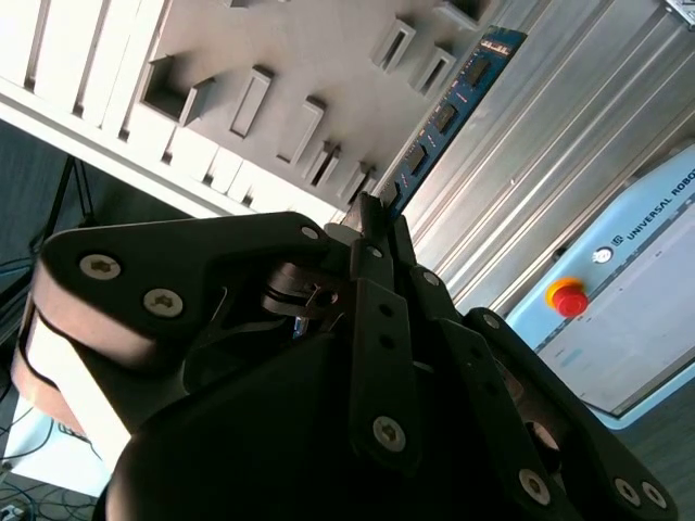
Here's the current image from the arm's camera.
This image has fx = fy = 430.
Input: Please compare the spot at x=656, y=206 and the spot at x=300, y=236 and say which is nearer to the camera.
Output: the spot at x=300, y=236
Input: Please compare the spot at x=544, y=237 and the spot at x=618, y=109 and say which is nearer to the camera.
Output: the spot at x=618, y=109
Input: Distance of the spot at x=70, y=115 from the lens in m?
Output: 0.366 meters
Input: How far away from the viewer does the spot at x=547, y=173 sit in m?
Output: 0.384 meters
